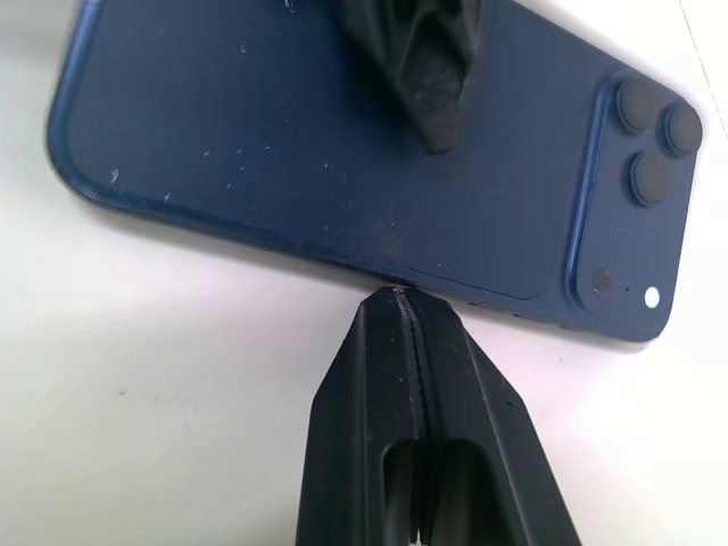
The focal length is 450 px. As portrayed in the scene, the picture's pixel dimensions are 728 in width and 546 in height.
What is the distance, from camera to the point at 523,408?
0.06 metres

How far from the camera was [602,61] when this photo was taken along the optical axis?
4.94 inches

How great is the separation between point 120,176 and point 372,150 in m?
0.05

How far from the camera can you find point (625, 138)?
0.13 meters

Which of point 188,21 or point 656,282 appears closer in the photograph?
point 188,21

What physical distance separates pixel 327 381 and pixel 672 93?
141 mm

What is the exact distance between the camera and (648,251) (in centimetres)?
13.0

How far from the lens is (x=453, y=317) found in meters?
0.08

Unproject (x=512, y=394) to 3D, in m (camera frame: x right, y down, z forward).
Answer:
(0.023, 0.018, 0.066)

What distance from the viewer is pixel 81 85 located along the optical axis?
0.08m

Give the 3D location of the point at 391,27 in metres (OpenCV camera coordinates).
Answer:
(0.006, -0.044, 0.079)

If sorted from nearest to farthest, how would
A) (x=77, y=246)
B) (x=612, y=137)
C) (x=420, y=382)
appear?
(x=420, y=382) < (x=77, y=246) < (x=612, y=137)

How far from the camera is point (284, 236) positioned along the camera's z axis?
0.09m

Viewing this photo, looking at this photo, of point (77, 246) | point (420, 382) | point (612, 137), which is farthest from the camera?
point (612, 137)

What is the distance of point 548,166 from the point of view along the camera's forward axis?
11.6 cm

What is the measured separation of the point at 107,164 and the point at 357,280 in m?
0.05

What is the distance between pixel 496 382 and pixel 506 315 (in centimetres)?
5.6

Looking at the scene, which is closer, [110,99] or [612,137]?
[110,99]

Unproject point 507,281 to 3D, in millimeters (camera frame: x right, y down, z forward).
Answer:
(37, 2, 110)

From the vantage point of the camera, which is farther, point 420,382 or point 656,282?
point 656,282

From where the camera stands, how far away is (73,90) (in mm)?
77

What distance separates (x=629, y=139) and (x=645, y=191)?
0.02 metres

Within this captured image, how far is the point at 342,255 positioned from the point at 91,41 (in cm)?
5.9
